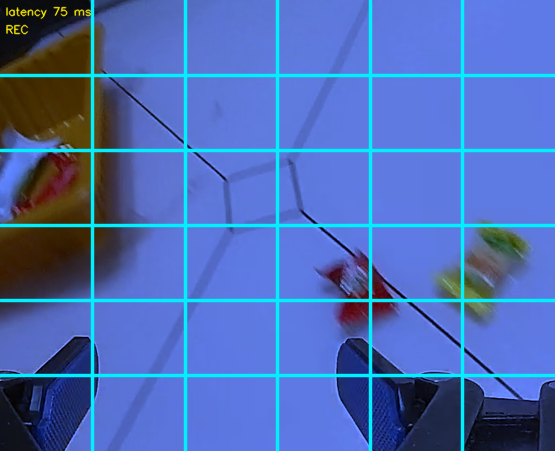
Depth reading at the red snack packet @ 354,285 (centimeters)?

Approximately 28.3 centimetres

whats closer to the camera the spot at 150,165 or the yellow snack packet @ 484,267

The yellow snack packet @ 484,267

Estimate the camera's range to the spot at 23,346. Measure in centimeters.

Approximately 34.7 centimetres

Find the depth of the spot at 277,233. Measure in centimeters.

Approximately 34.4 centimetres

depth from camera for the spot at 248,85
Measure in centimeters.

Approximately 44.3 centimetres

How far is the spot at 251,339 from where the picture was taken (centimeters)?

Approximately 30.4 centimetres

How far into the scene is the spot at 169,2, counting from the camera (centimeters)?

Approximately 58.3 centimetres

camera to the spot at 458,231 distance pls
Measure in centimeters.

Approximately 30.6 centimetres

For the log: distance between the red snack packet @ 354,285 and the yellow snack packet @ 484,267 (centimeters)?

Approximately 6.5 centimetres

